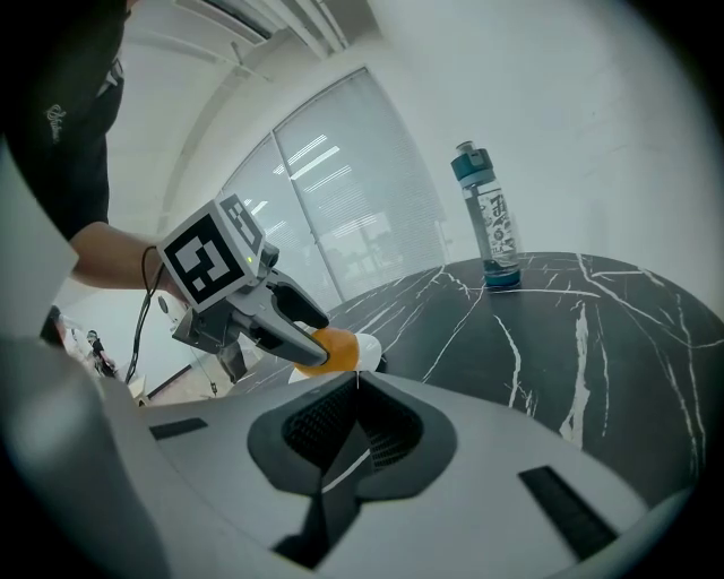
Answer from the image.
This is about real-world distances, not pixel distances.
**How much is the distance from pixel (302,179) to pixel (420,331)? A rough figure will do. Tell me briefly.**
66 inches or so.

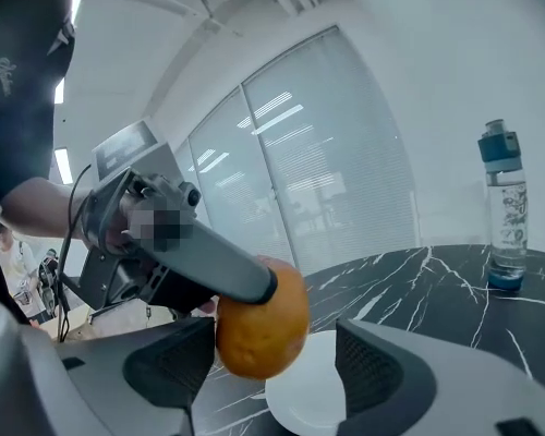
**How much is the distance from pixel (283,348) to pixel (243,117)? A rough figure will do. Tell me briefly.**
76 inches or so.

